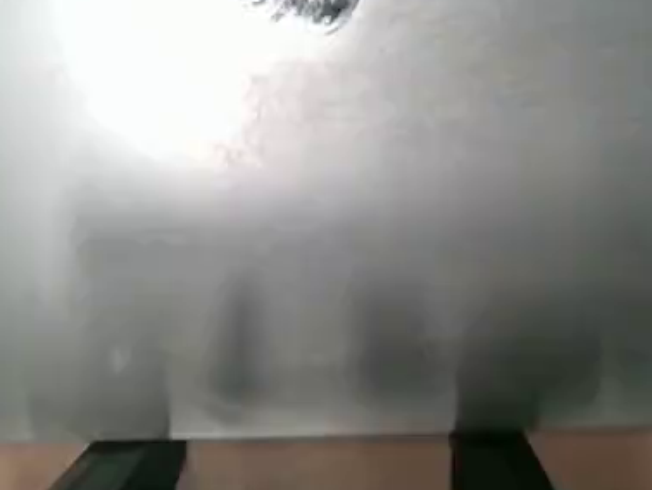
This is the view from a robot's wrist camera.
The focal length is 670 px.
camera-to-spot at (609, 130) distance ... 12.3 cm.
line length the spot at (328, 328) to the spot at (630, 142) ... 6.8 cm.
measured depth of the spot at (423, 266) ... 13.0 cm.
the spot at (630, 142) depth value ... 12.3 cm.
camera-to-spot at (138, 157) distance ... 13.0 cm.
